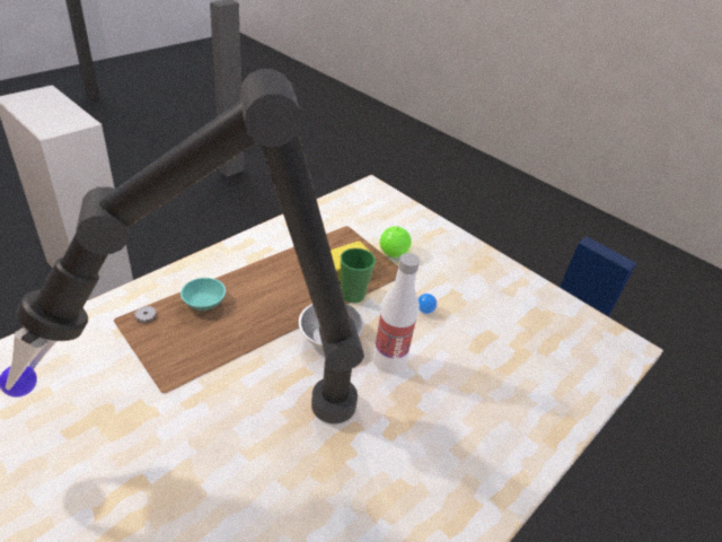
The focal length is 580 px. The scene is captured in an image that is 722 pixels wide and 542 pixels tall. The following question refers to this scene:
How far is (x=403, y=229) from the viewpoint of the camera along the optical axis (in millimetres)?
1216

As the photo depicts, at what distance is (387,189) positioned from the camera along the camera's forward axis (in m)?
1.453

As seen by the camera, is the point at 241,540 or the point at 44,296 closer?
the point at 44,296

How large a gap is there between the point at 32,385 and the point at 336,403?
1.371ft

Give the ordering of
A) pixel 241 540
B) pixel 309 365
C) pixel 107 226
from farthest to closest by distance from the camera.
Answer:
pixel 309 365, pixel 241 540, pixel 107 226

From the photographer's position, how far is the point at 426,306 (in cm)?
109.6

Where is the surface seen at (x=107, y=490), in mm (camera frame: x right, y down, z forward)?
(-347, 300, 791)

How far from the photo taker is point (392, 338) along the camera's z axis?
943mm

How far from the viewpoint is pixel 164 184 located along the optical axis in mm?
620

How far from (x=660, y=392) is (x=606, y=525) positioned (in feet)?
2.259

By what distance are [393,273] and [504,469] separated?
0.461 m

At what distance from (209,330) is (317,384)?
24.0 centimetres

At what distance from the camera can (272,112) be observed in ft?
1.811

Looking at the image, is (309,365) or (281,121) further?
(309,365)

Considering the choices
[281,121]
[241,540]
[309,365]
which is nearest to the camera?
[281,121]

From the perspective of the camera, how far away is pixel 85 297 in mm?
699

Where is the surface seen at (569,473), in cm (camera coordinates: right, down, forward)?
(70.7, 68.7, 196.3)

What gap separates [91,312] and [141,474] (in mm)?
354

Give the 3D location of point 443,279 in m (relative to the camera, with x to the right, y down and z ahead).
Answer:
(0.173, 0.018, 1.206)

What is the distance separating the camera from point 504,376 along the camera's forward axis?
102.0cm

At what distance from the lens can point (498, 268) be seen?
4.113 ft

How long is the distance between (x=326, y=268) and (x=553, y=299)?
65.3cm

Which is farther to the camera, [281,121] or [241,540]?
[241,540]
